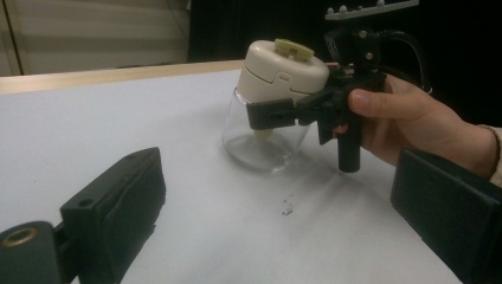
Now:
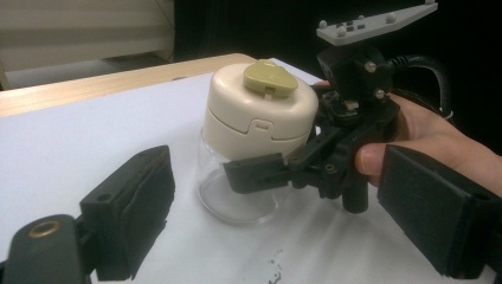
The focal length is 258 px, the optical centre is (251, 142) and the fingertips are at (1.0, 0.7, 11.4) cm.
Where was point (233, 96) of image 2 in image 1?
[266, 56]
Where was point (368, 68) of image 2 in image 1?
[361, 34]
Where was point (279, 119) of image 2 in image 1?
[297, 74]
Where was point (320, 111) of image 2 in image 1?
[328, 80]
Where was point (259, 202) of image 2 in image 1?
[273, 159]
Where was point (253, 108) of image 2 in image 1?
[279, 64]
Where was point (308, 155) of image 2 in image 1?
[312, 99]
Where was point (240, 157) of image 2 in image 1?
[262, 100]
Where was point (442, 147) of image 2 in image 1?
[414, 97]
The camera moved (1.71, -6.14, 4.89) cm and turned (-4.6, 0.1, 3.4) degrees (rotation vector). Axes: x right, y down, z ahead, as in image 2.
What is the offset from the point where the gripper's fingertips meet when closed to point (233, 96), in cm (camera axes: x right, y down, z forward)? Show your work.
In image 1: (266, 56)
Lens distortion: small
With the camera's turn undone = (266, 56) rotated by (4.6, -0.1, -3.4) degrees = (260, 32)
Parallax in y = 32 - 96 = -64 px
Pixels from centre = 32 - 142 = -110 px
Depth = (focal length * move down - pixels from centre * move ahead) / parallax = (258 * (-6.14) - (-110) * 4.89) / (-64) = (-1584.12 - (-537.9)) / (-64) = -1046.22 / (-64) = 16.3 cm
Right of the camera = (x - centre x) * depth / focal length = (233 - 251) * 16.3 / 258 = -1.1 cm
Down from the camera = (y - centre y) * depth / focal length = (96 - 142) * 16.3 / 258 = -2.9 cm
From the fingertips = (right, down, depth) - fingertips = (-1.1, -2.9, 16.3) - (1.0, 0.7, 11.4) = (-2.1, -3.6, 4.9) cm
Between the fingers? no
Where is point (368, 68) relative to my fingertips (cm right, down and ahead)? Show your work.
In image 1: (361, 34)
Lens distortion: small
With the camera's turn undone = (361, 34) rotated by (4.6, -0.1, -3.4) degrees = (357, 2)
Parallax in y = 2 - 68 = -66 px
Pixels from centre = 2 - 142 = -140 px
Depth = (focal length * move down - pixels from centre * move ahead) / parallax = (258 * (-6.14) - (-140) * 4.89) / (-66) = (-1584.12 - (-684.6)) / (-66) = -899.52 / (-66) = 13.6 cm
Right of the camera = (x - centre x) * depth / focal length = (368 - 251) * 13.6 / 258 = 6.2 cm
Down from the camera = (y - centre y) * depth / focal length = (68 - 142) * 13.6 / 258 = -3.9 cm
From the fingertips = (right, down, depth) - fingertips = (6.2, -3.9, 13.6) - (1.0, 0.7, 11.4) = (5.2, -4.6, 2.2) cm
Between the fingers? no
